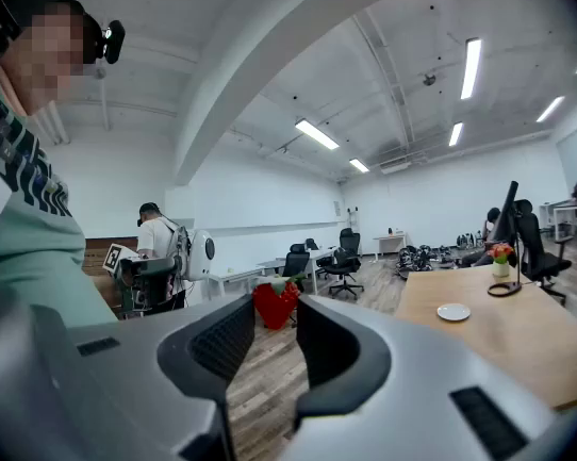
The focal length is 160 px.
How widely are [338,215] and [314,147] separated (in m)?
2.832

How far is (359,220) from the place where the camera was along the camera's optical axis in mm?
6044

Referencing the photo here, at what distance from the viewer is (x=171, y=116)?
5.491 feet

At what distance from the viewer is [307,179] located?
15.260 ft

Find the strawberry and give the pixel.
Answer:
(275, 301)

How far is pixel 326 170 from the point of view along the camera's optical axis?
4.773 meters

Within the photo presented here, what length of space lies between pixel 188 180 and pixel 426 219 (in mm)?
6490

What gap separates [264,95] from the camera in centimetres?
186.5

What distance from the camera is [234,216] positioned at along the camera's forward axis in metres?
2.882

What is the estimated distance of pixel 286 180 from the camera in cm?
398.7

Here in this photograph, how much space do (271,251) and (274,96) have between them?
2971mm

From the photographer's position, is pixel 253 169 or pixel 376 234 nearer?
pixel 253 169

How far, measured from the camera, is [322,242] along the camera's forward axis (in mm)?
4963

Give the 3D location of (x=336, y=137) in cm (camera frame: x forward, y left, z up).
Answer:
(355.4, -123.7, 227.8)

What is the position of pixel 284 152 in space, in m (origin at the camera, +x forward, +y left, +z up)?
(3.038, 0.062, 1.578)

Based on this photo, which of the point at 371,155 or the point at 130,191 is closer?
the point at 130,191

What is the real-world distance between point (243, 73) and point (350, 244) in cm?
296.5

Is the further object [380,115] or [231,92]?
[380,115]
